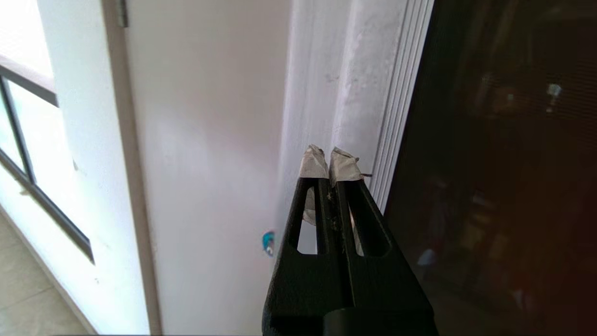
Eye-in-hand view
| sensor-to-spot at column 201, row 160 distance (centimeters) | 62 |
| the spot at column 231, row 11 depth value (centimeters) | 47 |
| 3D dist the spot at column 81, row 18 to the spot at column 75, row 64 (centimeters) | 14 |
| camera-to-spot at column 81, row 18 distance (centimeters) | 74 |
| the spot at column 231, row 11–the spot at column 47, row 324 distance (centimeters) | 214 |
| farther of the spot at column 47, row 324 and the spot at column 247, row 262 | spot at column 47, row 324 |
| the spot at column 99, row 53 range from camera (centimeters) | 72 |
